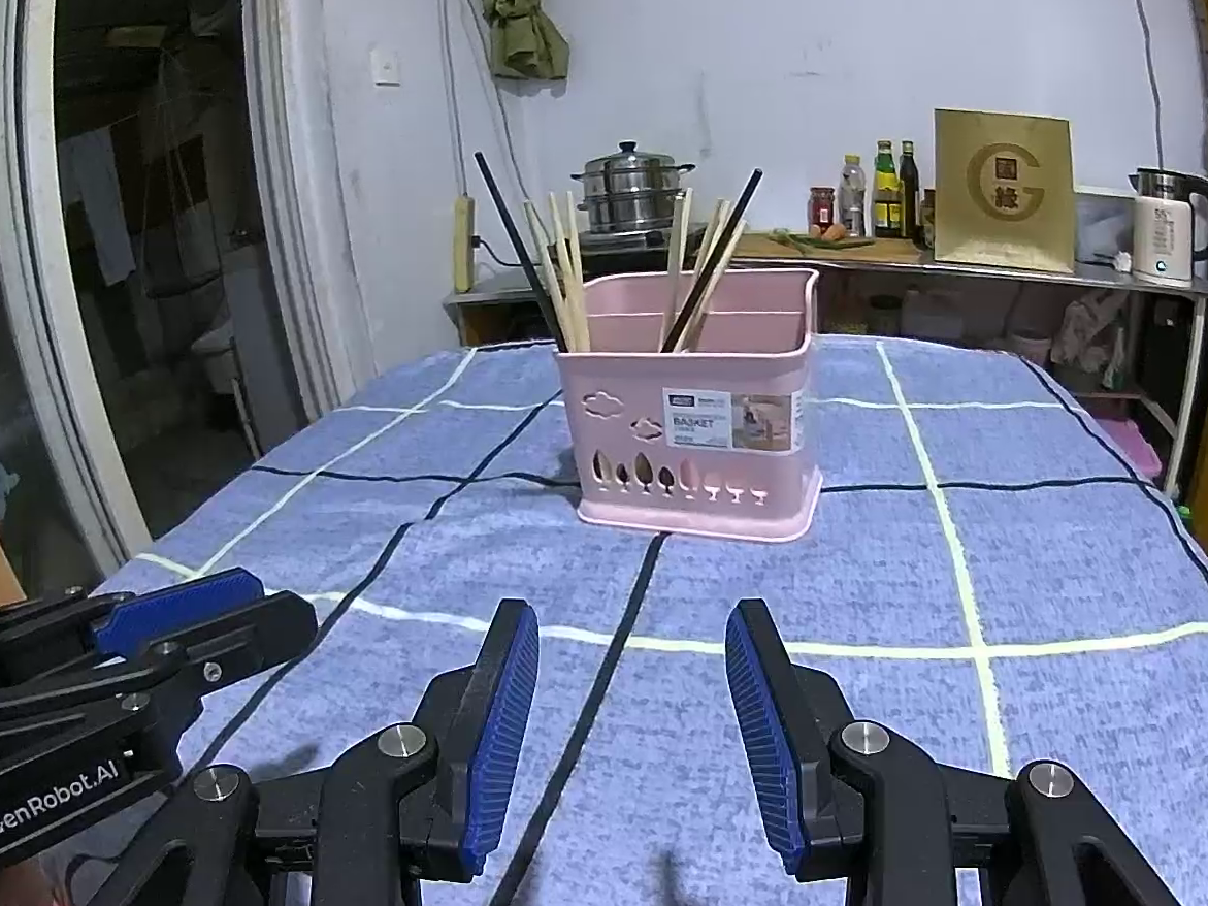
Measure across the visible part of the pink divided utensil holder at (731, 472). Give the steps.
True size ~ 13.8 cm
Opposite edges: (566, 409), (804, 404)
Size in pixels = sqrt((804 - 566)**2 + (409 - 404)**2) = 238 px
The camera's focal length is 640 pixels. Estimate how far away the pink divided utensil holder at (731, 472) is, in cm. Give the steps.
Depth = focal length * true size / size in pixels = 640 * 13.8 / 238 = 37.1 cm
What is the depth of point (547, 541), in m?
0.373
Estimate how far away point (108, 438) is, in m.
0.809
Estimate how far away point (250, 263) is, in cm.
165.0
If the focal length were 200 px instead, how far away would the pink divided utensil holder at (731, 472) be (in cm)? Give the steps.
Depth = focal length * true size / size in pixels = 200 * 13.8 / 238 = 11.6 cm
